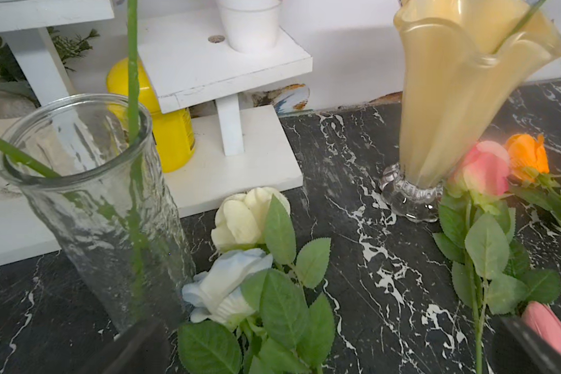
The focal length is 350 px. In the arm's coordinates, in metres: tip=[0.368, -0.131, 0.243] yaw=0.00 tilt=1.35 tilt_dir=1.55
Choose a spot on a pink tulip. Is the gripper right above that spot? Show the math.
Pink tulip: pixel (551, 327)
Going straight down, the gripper lands: below the picture
Gap right in the picture: about 0.211 m
Gap up in the picture: about 0.094 m
Picture right, in the arm's axes = (cos(yaw), sin(yaw)) = (cos(0.00), sin(0.00)) = (1.000, 0.000)
Picture up, in the arm's axes = (-sin(yaw), cos(yaw)) = (0.000, 1.000)
Move = gap right * picture right + gap up * picture up = 0.211 * (1.000, 0.000) + 0.094 * (0.000, 1.000) = (0.211, 0.094) m
New position = tip + move = (0.368, -0.131) + (0.211, 0.094) = (0.579, -0.037) m
Length of the move = sqrt(0.211^2 + 0.094^2) = 0.231 m
Lined up (within 0.02 m)? 0.231 >= 0.02, so no
